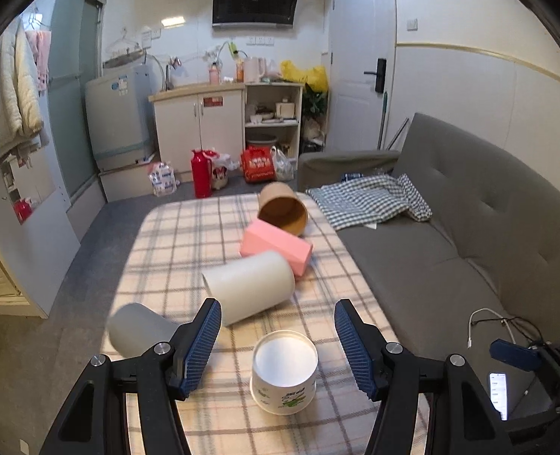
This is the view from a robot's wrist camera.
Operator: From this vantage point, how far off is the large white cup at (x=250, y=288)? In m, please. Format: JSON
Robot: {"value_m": 0.249}
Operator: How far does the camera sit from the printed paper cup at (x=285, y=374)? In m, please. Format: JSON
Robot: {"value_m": 0.153}
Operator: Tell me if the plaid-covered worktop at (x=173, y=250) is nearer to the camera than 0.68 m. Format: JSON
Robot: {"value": true}
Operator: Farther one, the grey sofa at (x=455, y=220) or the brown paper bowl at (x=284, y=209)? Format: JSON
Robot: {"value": "grey sofa"}
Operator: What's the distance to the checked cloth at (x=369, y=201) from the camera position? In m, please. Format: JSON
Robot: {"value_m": 0.909}
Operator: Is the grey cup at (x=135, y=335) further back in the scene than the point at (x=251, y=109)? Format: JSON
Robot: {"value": false}
